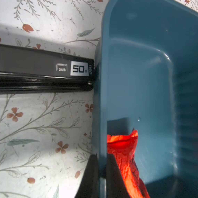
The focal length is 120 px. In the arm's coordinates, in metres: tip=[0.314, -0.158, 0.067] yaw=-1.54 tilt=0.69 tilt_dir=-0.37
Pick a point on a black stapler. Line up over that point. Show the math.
Black stapler: pixel (15, 67)
Where the gripper would land: (86, 144)
Offset right in the picture ≈ -0.069 m
Offset up in the picture ≈ 0.069 m
Picture right, in the arm's axes = (cos(yaw), sin(yaw)) = (cos(-1.54), sin(-1.54)) = (0.031, -1.000)
Picture up, in the arm's axes = (-sin(yaw), cos(yaw)) = (1.000, 0.031)
Move = offset right · picture right + offset up · picture up = -0.069 · (0.031, -1.000) + 0.069 · (1.000, 0.031) = (0.067, 0.071) m
Target = tip + move = (0.314, -0.158) + (0.067, 0.071) = (0.381, -0.087) m
Distance to move = √(0.067² + 0.071²) = 0.098 m
Lined up already (within 0.02 m)? 0.098 ≥ 0.02, so no
